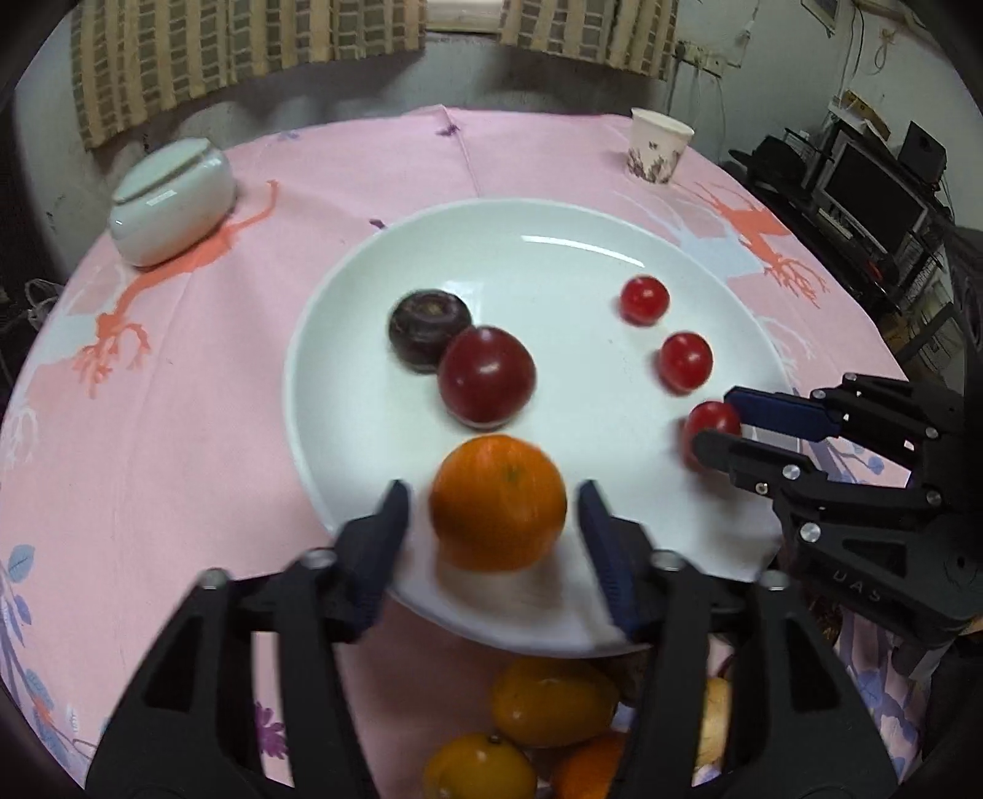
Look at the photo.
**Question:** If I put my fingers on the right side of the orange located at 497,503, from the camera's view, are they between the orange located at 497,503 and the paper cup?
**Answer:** yes

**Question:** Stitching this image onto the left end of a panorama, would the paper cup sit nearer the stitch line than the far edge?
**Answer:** yes

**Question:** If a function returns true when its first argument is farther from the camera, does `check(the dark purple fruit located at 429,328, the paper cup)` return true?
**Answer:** no

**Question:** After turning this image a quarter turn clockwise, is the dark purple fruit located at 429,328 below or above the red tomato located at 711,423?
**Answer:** above

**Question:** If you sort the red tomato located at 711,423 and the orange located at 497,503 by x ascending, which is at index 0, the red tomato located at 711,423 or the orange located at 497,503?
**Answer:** the orange

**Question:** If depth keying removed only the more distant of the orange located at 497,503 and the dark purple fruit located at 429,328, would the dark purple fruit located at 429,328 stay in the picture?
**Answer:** no

